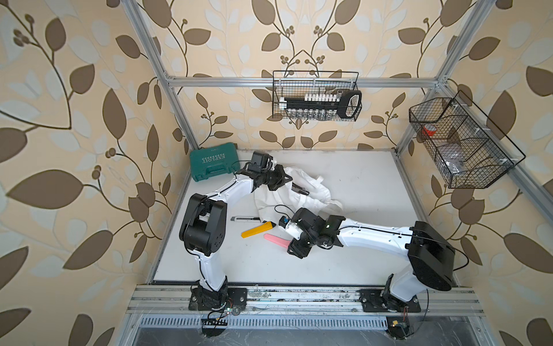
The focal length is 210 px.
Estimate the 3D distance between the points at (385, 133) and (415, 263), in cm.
89.6
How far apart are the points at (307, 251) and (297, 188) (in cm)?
33.5
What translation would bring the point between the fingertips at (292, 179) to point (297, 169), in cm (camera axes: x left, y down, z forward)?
-2.1, -4.1, 0.3
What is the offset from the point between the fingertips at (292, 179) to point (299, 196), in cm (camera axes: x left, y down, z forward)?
-2.6, 6.9, -6.1
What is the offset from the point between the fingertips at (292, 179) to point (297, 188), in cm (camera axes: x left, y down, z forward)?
-2.6, 4.5, 8.3
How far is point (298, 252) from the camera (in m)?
0.731
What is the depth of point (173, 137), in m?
1.036
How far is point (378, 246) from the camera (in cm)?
51.0
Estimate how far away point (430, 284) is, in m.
0.464
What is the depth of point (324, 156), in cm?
122.4
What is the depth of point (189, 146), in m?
1.202
